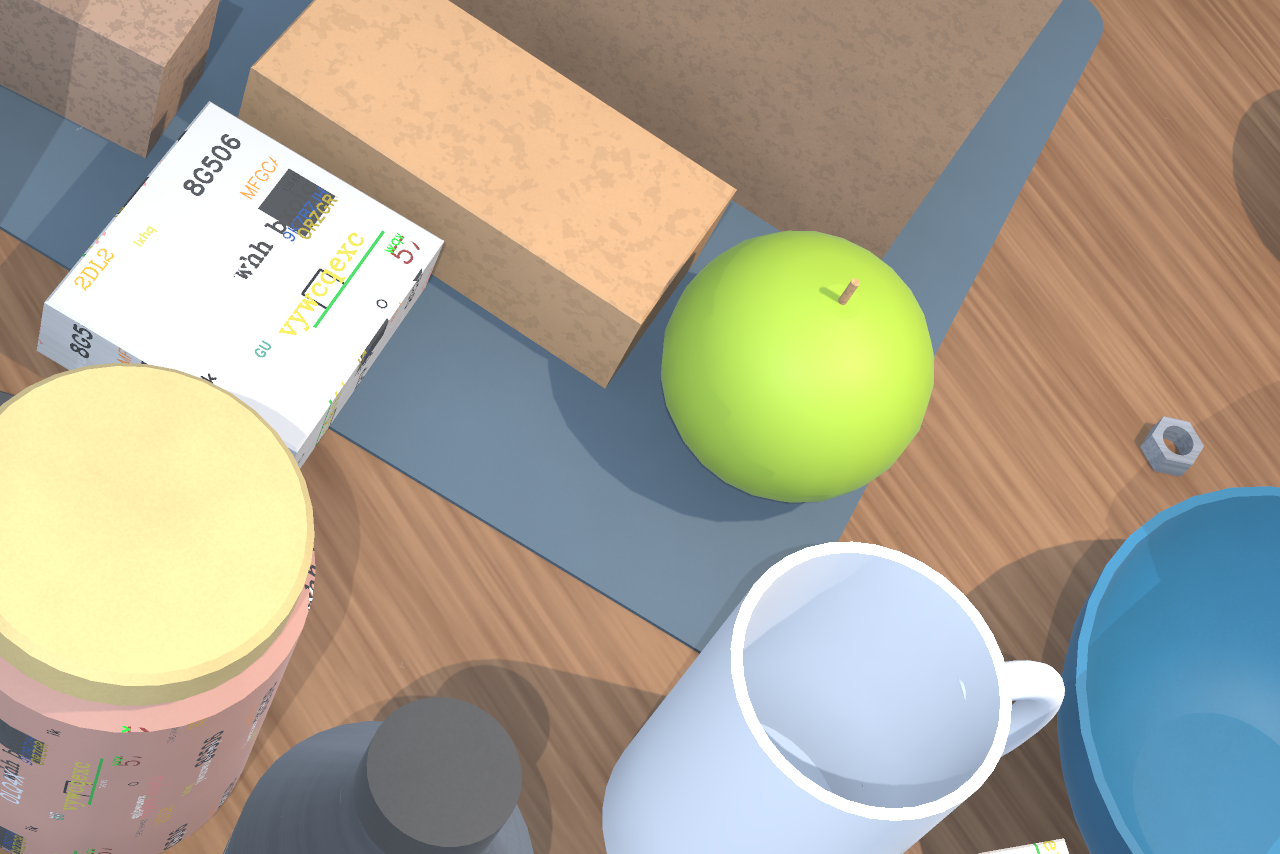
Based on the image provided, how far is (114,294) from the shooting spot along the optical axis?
0.65 metres

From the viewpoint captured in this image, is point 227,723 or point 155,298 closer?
point 227,723

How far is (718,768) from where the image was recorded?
572mm

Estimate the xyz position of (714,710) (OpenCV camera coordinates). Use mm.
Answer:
(18, 68, 568)

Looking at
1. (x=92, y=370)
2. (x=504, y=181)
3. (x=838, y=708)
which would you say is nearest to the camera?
(x=92, y=370)

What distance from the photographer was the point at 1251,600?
72.0cm

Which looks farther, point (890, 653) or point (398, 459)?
point (398, 459)

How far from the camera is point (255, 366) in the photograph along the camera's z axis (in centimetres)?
65.3

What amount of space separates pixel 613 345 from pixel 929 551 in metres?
0.12

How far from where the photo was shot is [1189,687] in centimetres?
72.1

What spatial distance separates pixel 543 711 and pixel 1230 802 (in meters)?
0.21

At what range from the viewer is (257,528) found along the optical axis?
0.53 metres

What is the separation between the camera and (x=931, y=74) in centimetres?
68.6

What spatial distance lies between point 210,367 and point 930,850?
0.799 feet

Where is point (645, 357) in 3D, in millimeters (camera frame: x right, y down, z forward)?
(2, -21, 726)

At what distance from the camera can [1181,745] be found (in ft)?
2.34

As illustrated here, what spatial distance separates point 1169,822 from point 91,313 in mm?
342
